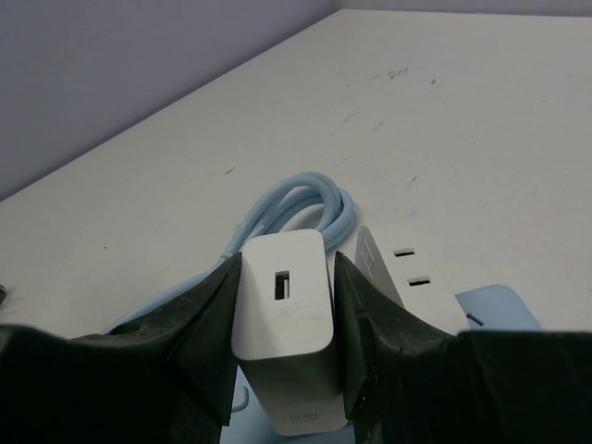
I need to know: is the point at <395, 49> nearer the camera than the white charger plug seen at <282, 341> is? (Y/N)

N.

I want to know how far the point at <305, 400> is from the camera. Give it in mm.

131 millimetres.

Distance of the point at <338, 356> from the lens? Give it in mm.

117 millimetres.

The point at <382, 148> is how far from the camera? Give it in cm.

34.2 centimetres.

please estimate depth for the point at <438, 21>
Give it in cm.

50.4 centimetres.

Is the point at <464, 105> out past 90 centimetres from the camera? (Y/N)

N.

